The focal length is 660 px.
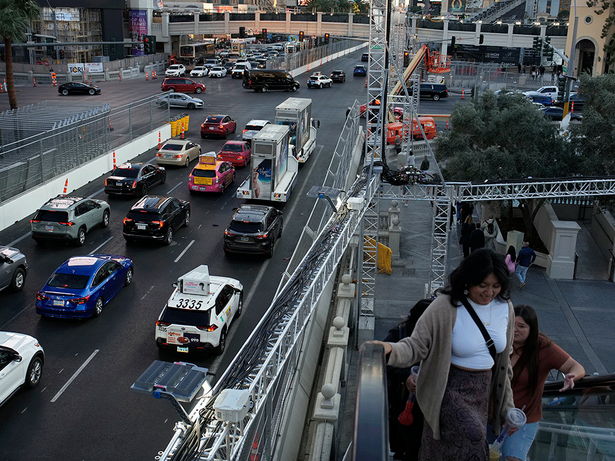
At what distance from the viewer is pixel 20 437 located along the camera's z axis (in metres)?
12.5

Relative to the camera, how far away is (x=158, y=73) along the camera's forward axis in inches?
2960

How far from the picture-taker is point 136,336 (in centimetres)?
1655

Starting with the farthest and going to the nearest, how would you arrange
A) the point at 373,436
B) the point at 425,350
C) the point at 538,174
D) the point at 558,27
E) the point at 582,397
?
the point at 558,27, the point at 538,174, the point at 582,397, the point at 425,350, the point at 373,436

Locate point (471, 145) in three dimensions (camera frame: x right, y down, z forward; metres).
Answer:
(6.15, -3.21, 24.69)

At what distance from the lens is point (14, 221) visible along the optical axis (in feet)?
79.7

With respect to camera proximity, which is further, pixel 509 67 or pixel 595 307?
pixel 509 67

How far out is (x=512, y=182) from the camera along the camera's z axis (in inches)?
759

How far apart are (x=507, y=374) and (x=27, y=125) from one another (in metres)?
28.4

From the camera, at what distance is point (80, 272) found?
676 inches

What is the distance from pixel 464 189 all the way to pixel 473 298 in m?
16.8

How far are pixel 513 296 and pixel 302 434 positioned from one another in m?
9.35

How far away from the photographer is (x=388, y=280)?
21021 mm

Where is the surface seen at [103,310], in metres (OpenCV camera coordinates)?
(-5.53, 2.16, 17.85)

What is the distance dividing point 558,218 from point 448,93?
4043cm

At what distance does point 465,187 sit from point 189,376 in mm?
11967

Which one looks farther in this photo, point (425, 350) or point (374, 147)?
point (374, 147)

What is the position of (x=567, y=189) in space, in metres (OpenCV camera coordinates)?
(8.37, -1.33, 21.11)

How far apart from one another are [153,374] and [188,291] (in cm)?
639

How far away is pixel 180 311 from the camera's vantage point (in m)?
15.5

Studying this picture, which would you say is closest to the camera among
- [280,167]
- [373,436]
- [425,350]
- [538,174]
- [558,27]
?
[373,436]

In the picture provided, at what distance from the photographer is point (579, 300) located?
64.3ft

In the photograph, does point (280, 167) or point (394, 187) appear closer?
point (394, 187)
